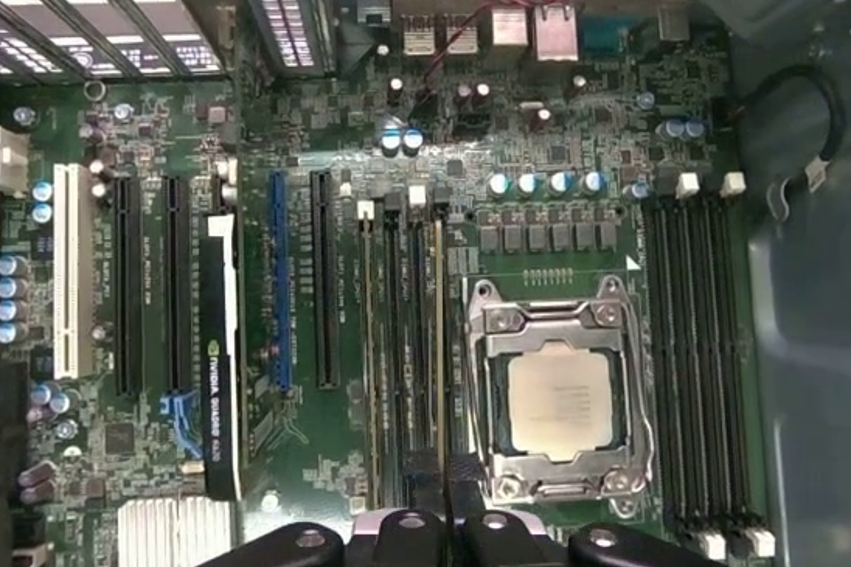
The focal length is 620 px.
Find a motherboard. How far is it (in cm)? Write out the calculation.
Pixel: (303, 297)
Edges: (6, 351), (747, 296)
Size in pixels = sqrt((747 - 6)^2 + (351 - 296)^2) = 743 px
Actual size: about 31.3 cm
Depth = focal length * actual size / size in pixels = 620 * 31.3 / 743 = 26.1 cm
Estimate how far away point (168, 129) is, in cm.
26.2
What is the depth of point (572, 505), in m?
0.26
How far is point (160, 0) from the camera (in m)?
0.20
